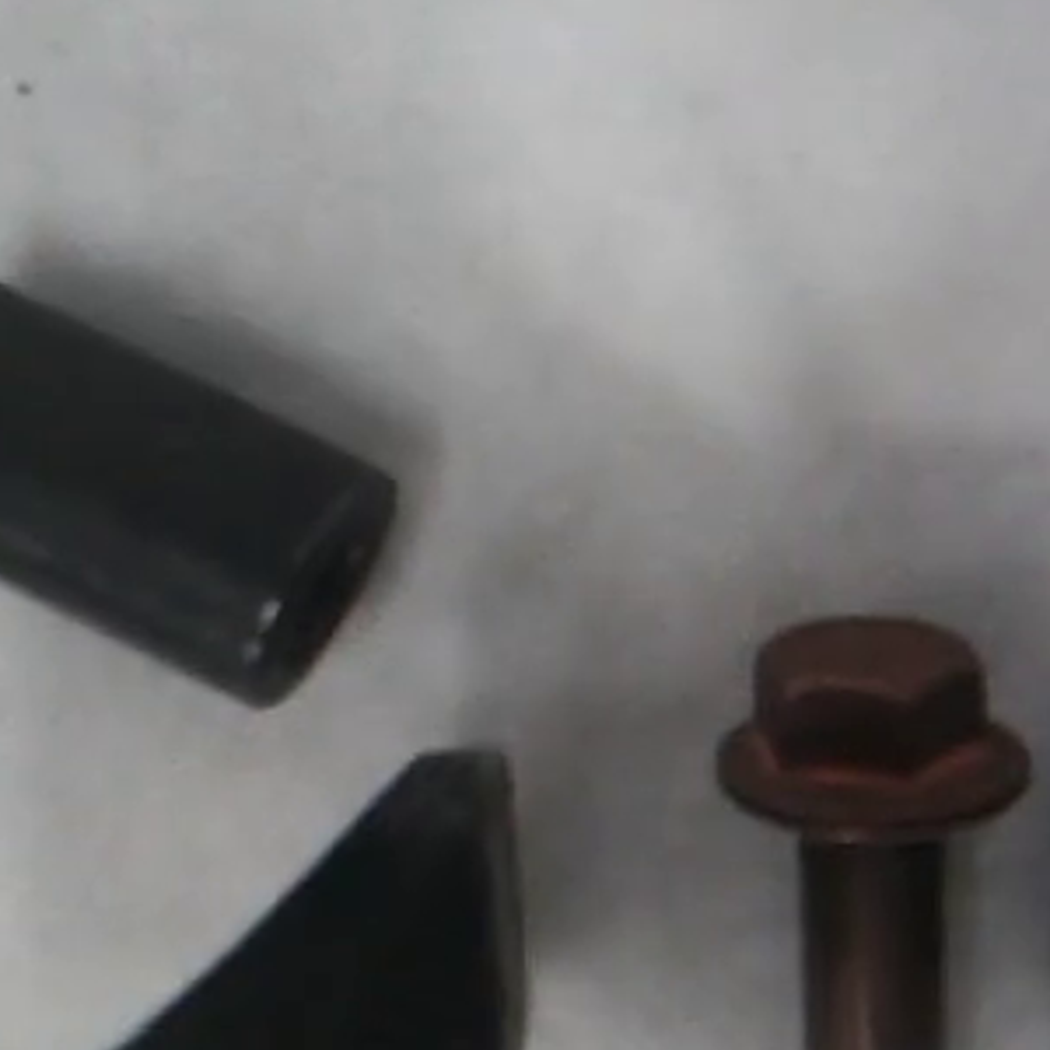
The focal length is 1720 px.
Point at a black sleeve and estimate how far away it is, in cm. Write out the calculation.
Location: (99, 481)
Edge pixels: (34, 597), (153, 359)
Size in pixels = √((153 - 34)² + (597 - 359)²) = 266 px
Physical size ≈ 1.7 cm
Distance = focal length · physical size / size in pixels = 1720 · 1.7 / 266 = 11.0 cm
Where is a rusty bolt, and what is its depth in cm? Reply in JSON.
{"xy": [873, 1030], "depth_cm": 11.6}
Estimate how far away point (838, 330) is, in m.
0.12
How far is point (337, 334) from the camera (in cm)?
12.5
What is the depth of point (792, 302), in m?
0.12
